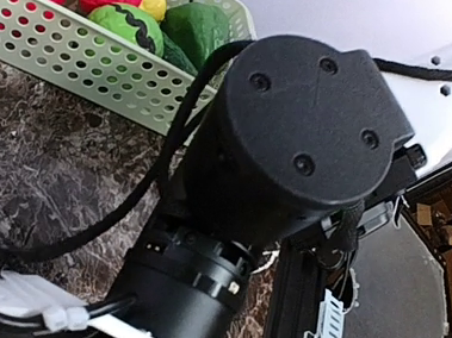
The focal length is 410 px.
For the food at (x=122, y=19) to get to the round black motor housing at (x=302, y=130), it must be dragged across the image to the right.
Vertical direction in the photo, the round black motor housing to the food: up.
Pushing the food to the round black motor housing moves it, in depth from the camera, closer
